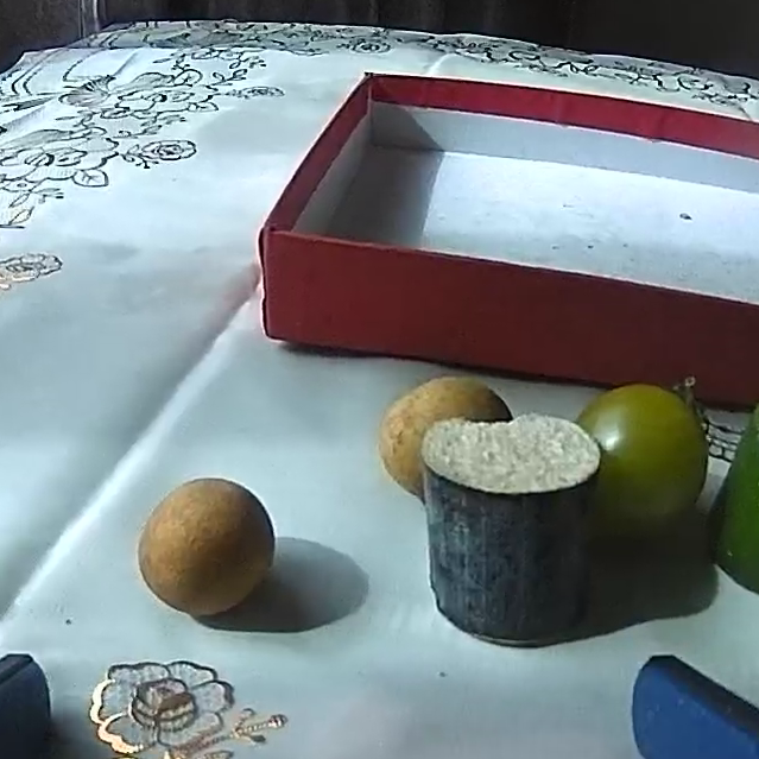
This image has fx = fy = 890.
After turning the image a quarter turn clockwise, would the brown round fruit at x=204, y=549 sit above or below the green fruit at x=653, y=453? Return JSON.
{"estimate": "above"}
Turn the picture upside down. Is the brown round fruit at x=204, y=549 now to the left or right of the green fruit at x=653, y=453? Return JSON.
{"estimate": "right"}
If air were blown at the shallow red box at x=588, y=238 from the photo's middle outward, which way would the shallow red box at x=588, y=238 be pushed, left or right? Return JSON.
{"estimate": "right"}
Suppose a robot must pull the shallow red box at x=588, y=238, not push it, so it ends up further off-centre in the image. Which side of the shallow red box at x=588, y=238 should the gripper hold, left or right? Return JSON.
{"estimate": "right"}
